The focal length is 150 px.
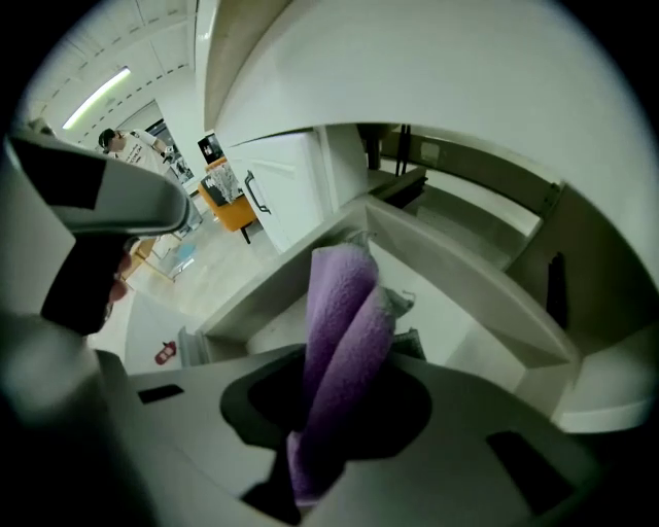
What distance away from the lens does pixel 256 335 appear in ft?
0.532

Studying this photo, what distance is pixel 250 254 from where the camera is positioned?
40.61 inches

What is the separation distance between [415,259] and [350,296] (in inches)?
3.61

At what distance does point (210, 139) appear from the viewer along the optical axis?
2140 millimetres

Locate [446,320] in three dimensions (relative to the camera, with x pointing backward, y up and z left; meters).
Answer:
(-0.119, -0.051, -0.106)

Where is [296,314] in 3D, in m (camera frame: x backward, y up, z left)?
(-0.164, -0.054, 0.038)

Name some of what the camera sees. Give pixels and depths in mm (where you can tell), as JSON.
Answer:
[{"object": "purple cloth", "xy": [343, 340]}, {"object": "open white drawer", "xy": [458, 282], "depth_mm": 106}]

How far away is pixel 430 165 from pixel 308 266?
47.9cm

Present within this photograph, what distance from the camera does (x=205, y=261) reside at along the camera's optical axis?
1.125 meters

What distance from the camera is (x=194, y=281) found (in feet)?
3.342

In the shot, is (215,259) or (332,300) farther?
(215,259)

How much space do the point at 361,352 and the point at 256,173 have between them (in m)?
0.354

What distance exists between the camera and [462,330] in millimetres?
109

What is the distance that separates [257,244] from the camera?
3.533 ft

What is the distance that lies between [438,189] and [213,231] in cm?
187.4

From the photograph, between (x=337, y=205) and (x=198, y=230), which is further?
(x=198, y=230)

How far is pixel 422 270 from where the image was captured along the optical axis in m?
0.139

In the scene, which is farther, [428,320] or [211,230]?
[211,230]
